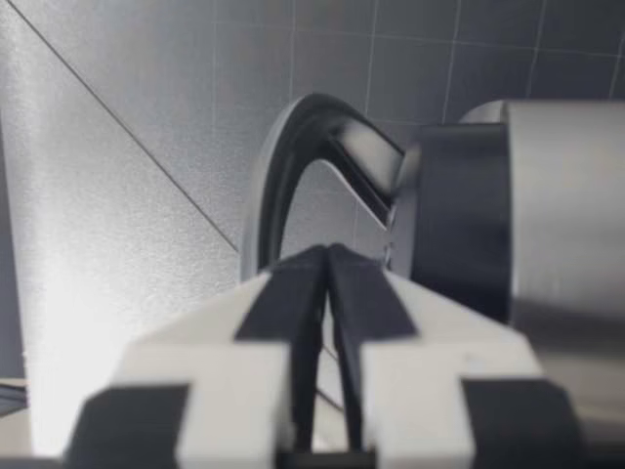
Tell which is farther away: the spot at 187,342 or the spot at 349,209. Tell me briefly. The spot at 349,209, I'd say.
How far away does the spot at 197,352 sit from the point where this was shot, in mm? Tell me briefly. About 66 mm from the camera.
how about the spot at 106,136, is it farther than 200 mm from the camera yes
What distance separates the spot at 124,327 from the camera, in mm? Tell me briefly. 448 mm from the camera.
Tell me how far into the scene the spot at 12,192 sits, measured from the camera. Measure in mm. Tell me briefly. That's 423 mm.
